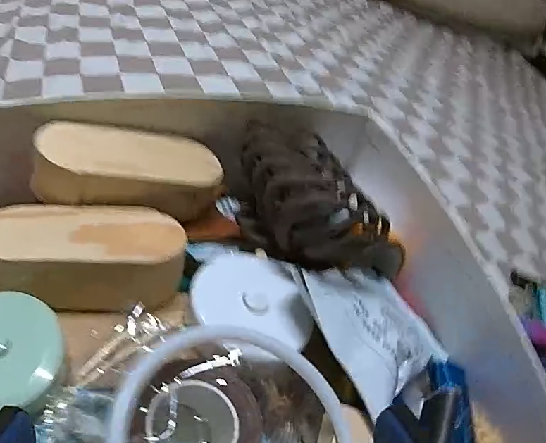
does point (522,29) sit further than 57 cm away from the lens Yes.
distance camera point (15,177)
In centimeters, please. Approximately 19.0 cm.
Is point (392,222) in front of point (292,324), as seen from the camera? No.
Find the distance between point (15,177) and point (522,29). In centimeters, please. Approximately 138.3 cm.
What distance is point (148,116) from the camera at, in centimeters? Approximately 20.7 cm.
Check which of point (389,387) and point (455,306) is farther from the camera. Point (455,306).
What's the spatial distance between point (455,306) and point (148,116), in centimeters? Approximately 18.4 cm.
